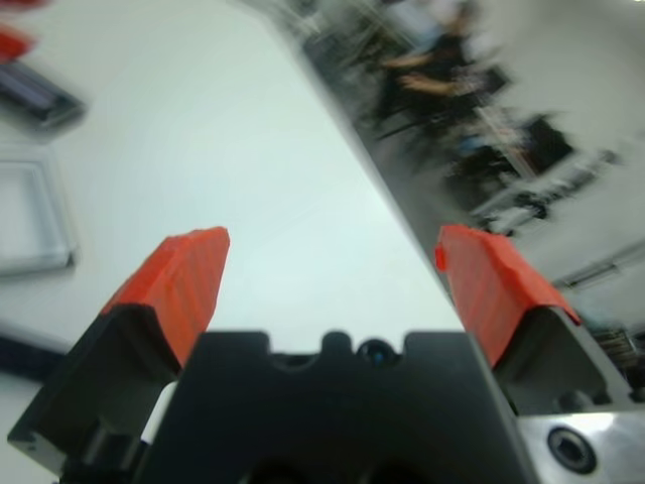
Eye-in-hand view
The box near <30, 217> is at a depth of 22.7 centimetres.
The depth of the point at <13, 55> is 26.0 centimetres.
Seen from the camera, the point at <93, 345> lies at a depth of 6.2 centimetres.
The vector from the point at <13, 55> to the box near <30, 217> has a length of 17.1 centimetres.
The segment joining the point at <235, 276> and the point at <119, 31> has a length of 40.0 centimetres.
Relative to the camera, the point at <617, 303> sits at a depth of 255.6 centimetres.
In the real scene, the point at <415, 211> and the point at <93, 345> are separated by 283.6 centimetres, point to point.
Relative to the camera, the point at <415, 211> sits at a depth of 273.9 centimetres.
